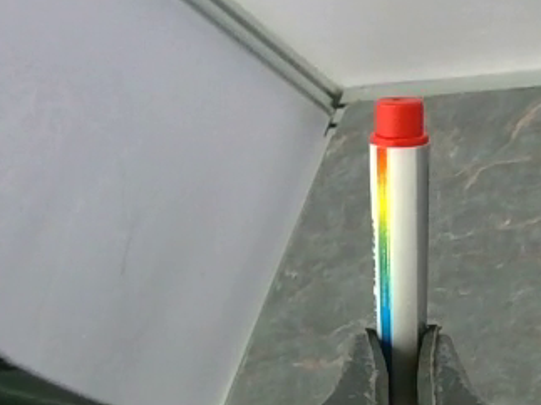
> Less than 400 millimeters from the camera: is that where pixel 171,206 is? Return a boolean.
false
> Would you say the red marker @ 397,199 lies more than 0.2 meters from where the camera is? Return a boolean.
false
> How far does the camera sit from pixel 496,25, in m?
It's 0.70 meters away.
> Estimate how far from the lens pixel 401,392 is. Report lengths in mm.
Around 104 millimeters.
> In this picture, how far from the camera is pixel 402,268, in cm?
The depth is 13 centimeters.
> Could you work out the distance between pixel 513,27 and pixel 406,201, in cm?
I get 62 centimeters.
